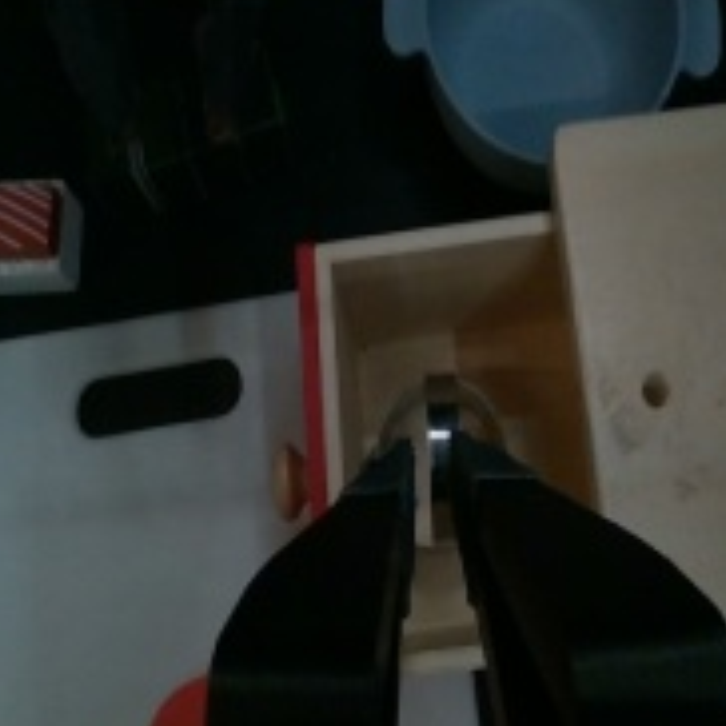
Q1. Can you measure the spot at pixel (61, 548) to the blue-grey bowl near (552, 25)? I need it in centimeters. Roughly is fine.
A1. 30 centimeters

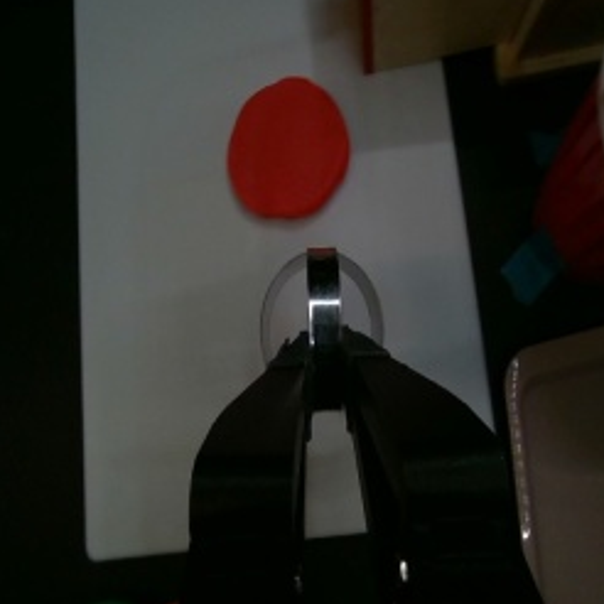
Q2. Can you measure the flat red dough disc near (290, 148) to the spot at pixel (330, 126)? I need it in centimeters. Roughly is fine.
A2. 3 centimeters

